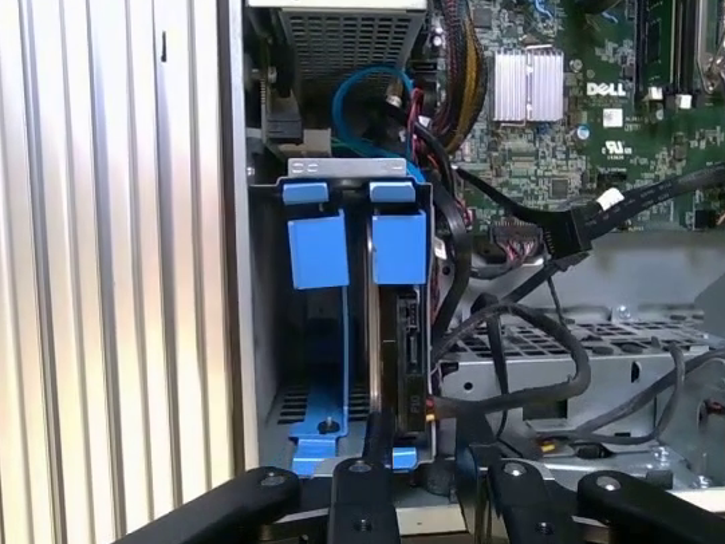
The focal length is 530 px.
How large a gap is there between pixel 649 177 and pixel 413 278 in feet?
0.75

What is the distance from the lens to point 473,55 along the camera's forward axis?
0.830ft

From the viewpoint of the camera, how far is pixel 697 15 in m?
0.33

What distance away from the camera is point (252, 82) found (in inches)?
8.11

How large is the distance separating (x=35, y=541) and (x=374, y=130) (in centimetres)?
35.2

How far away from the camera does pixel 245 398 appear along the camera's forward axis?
190 millimetres

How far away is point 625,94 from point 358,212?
0.23 metres

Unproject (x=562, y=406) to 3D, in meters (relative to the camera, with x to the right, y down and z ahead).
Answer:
(0.104, 0.070, 0.270)

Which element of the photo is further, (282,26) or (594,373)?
(594,373)

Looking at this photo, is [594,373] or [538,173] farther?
[538,173]

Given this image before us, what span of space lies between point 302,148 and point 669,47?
22.8 cm

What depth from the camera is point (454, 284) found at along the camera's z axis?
243 millimetres

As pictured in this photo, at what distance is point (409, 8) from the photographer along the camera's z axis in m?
0.18

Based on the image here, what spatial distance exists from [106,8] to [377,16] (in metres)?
0.23

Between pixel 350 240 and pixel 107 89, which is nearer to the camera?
pixel 350 240

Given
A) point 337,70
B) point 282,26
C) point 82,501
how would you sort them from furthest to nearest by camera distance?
point 82,501 → point 337,70 → point 282,26

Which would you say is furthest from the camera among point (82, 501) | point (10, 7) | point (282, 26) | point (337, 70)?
point (82, 501)

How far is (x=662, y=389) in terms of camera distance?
25.3cm

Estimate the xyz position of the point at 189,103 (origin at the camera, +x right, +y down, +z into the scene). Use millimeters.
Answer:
(-111, -108, 345)

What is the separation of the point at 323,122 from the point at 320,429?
15.1 centimetres

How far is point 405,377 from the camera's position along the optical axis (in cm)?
20.6

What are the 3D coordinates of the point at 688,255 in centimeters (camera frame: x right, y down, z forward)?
(22.7, -1.2, 35.8)

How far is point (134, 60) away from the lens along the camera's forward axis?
1.114 ft
